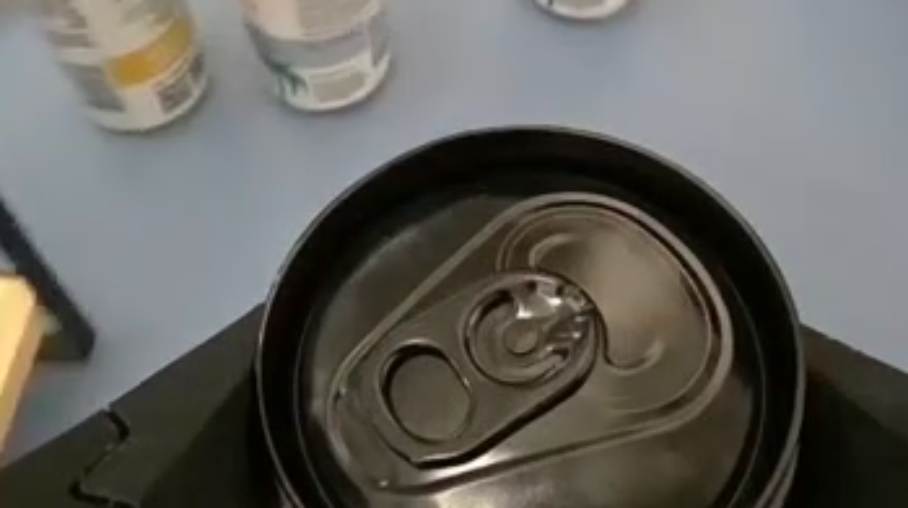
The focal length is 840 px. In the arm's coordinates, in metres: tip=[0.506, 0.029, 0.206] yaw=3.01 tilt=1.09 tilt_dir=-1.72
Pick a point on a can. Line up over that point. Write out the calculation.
Can: pixel (527, 405)
Where the gripper would land: (515, 345)
Gap right in the picture ~ -0.002 m
Gap up in the picture ~ -0.018 m
Picture right, in the arm's axes = (cos(yaw), sin(yaw)) = (cos(3.01), sin(3.01)) = (-0.991, 0.131)
Picture up, in the arm's axes = (-sin(yaw), cos(yaw)) = (-0.131, -0.991)
Move = gap right * picture right + gap up * picture up = -0.002 * (-0.991, 0.131) + (-0.018) * (-0.131, -0.991) = (0.004, 0.018) m
New position = tip + move = (0.506, 0.029) + (0.004, 0.018) = (0.510, 0.047) m
Distance to move = sqrt(0.004**2 + 0.018**2) = 0.018 m
Lined up to begin with (within 0.02 m)? 0.018 < 0.02, so yes
